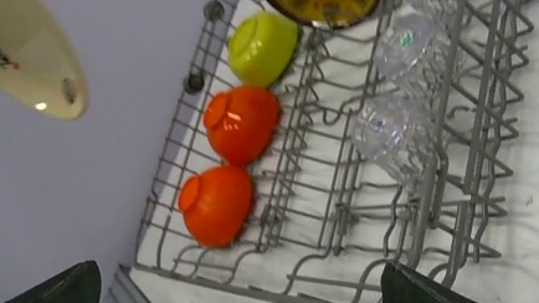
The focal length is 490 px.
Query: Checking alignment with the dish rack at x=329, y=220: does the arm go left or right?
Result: right
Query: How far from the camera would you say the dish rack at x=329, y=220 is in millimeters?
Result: about 468mm
